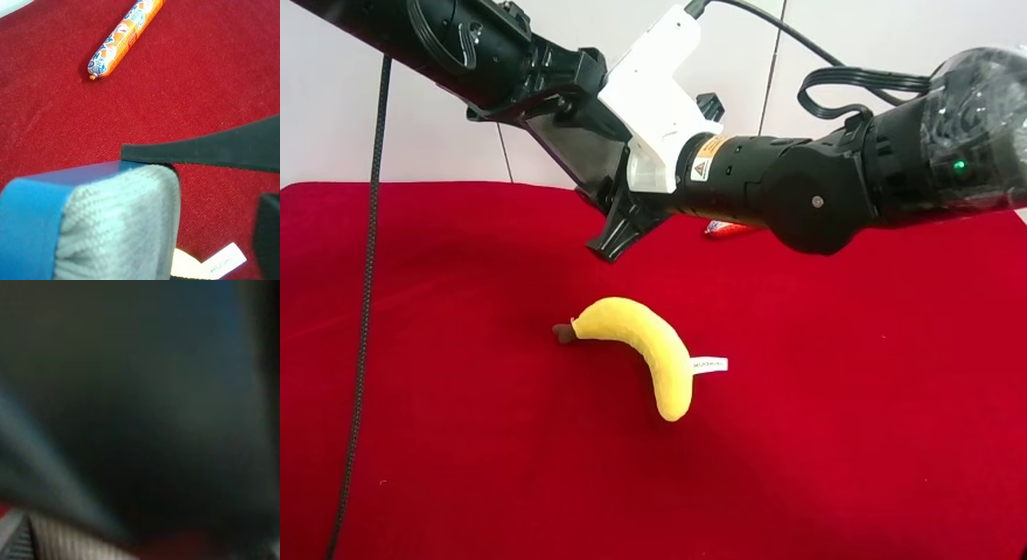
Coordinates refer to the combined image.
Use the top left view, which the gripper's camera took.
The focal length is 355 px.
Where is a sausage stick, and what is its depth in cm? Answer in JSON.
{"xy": [123, 35], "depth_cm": 41.9}
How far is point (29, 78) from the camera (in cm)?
40.2
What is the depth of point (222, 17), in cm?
51.5
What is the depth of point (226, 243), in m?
0.397
